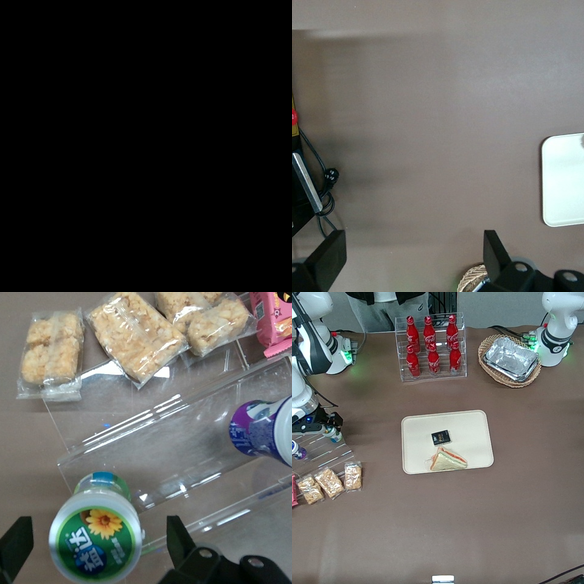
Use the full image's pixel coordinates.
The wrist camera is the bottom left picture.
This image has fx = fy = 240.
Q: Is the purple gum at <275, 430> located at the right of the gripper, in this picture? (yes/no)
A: yes
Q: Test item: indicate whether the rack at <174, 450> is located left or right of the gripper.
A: right
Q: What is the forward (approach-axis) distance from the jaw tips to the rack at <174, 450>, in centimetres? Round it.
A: 15
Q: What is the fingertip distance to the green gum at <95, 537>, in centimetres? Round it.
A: 2
